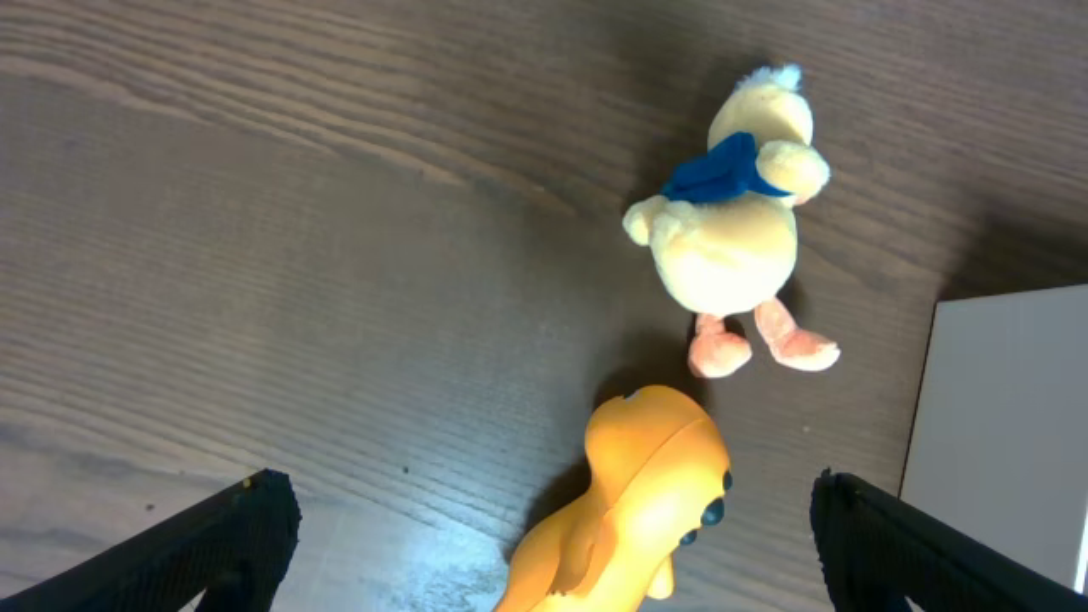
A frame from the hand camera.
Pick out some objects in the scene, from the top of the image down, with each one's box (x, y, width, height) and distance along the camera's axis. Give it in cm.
yellow plush duck: [624, 65, 216, 312]; 24.1 cm
white box: [901, 286, 187, 307]; 23.9 cm
orange toy dog: [496, 386, 235, 226]; 23.0 cm

